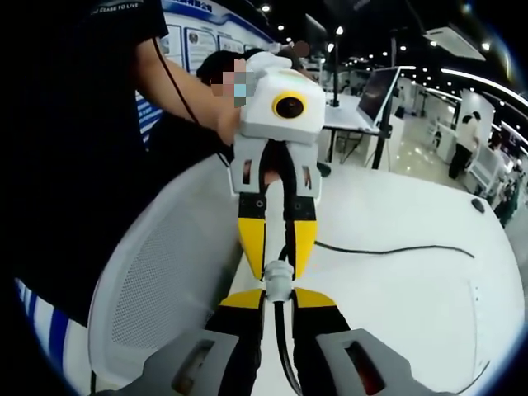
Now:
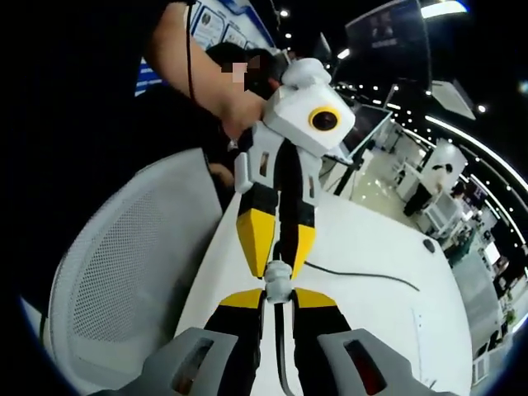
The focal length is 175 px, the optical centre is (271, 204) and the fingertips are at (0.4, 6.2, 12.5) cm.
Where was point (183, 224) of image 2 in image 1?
[218, 225]
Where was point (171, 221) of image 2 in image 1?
[204, 225]
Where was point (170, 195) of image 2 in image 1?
[197, 203]
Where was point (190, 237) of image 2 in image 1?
[227, 236]
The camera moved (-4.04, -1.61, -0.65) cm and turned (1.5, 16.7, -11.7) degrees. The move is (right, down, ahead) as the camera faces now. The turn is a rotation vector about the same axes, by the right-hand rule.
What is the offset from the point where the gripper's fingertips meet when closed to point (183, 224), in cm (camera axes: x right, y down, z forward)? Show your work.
Match in image 1: (218, 225)
Lens distortion: too large to triangulate
Depth by eye ≈ 28.5 cm
Right of the camera ≈ -15.8 cm
Down from the camera ≈ 3.6 cm
From the fingertips = (right, down, depth) − fingertips = (-15.8, 3.6, 28.5) − (0.4, 6.2, 12.5) = (-16.2, -2.6, 16.0) cm
If I closed now, would that point be between the fingertips? no
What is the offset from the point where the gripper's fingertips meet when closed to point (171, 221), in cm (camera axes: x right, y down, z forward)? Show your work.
Match in image 1: (204, 225)
Lens distortion: too large to triangulate
Depth by eye ≈ 25.8 cm
Right of the camera ≈ -16.8 cm
Down from the camera ≈ 2.8 cm
From the fingertips = (right, down, depth) − fingertips = (-16.8, 2.8, 25.8) − (0.4, 6.2, 12.5) = (-17.2, -3.4, 13.3) cm
If I closed now, would that point be between the fingertips? no
